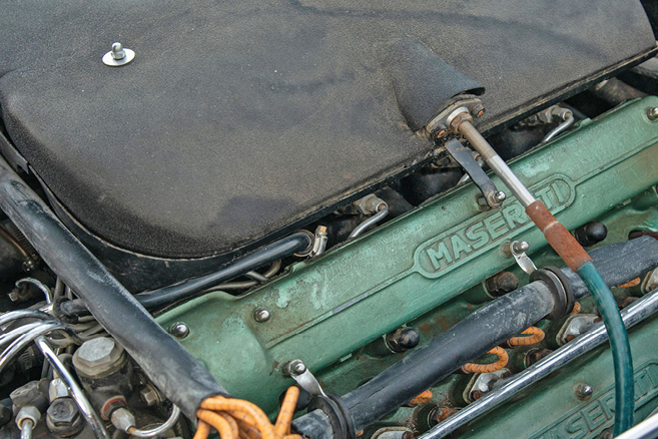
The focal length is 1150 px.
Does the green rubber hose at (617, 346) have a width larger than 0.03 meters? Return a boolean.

False

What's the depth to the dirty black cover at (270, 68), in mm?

1141 millimeters.

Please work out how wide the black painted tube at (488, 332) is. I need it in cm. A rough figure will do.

4 centimeters.

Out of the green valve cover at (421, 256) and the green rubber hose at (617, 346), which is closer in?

The green rubber hose.

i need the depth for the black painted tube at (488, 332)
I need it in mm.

1079 millimeters.

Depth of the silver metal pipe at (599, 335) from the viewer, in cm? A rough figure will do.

114 centimeters.

